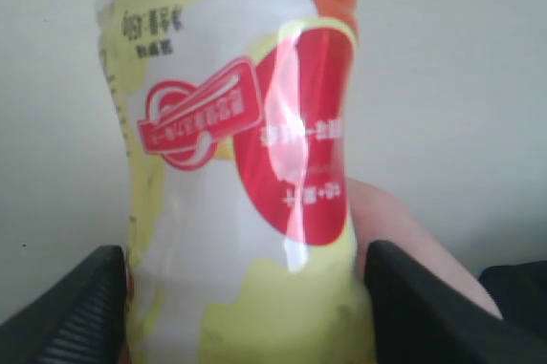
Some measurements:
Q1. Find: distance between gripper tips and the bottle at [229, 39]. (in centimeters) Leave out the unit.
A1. 6.3

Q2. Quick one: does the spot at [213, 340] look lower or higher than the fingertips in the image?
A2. lower

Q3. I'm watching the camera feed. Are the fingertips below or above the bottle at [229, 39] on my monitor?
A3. below

